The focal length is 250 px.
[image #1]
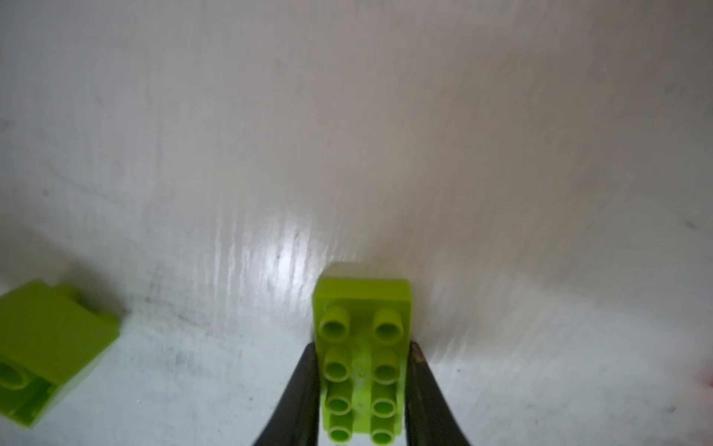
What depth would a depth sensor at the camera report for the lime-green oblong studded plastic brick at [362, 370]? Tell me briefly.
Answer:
Around 3.4 inches.
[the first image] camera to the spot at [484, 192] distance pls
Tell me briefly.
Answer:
Estimated at 3.0 inches.
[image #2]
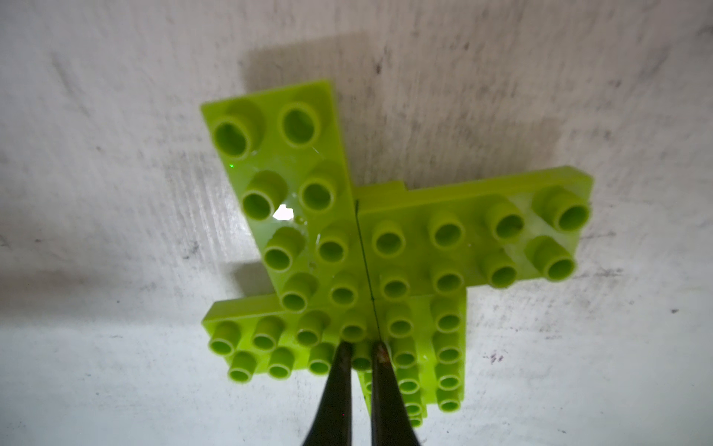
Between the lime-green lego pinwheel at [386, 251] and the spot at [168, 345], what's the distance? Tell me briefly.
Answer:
Roughly 4.9 inches.
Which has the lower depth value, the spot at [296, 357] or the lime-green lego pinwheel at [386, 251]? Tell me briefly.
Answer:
The lime-green lego pinwheel at [386, 251], I think.
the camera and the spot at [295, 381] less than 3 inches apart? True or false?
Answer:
False.
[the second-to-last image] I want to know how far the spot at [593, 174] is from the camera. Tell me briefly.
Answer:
The depth is 2.9 inches.
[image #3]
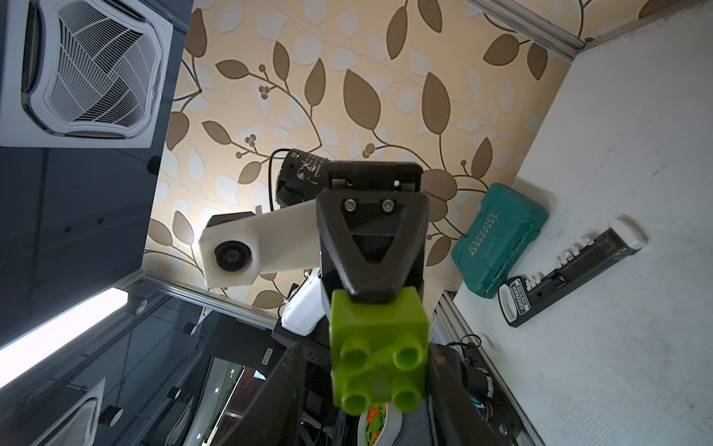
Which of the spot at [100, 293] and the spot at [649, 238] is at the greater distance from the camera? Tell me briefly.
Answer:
Looks like the spot at [100, 293].
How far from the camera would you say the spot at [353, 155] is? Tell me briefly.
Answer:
I'd estimate 29.5 inches.
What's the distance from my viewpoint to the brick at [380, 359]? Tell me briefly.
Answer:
Maybe 3.3 inches.
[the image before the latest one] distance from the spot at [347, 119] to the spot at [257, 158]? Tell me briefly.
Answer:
1.2 inches or so.
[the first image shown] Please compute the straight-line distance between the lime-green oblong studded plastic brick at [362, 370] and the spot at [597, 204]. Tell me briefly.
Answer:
3.6 inches or so.
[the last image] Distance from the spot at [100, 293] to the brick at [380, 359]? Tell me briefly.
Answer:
I'd say 37.7 inches.
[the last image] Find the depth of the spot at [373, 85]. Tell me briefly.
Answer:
It's about 27.5 inches away.
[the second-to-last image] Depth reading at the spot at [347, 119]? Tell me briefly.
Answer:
Close to 3.2 inches.
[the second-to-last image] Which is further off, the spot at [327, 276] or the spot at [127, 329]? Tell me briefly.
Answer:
Farther: the spot at [127, 329]
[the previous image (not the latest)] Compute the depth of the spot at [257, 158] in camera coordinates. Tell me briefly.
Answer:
Its depth is about 2.6 inches.
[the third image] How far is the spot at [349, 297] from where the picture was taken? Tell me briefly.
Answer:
Depth: 3.9 inches.
